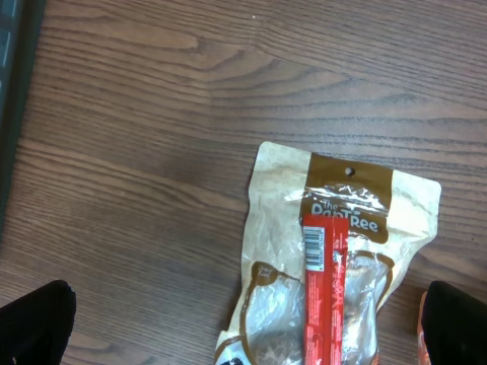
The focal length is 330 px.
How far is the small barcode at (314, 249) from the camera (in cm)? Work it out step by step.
True size ~ 3.2 cm
Edges: (314, 227), (314, 270)
Size in pixels = 270 - 227 = 43 px
Depth = focal length * true size / size in pixels = 330 * 3.2 / 43 = 24.6 cm
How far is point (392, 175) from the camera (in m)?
0.271
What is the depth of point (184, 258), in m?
0.292
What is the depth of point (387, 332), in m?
0.285
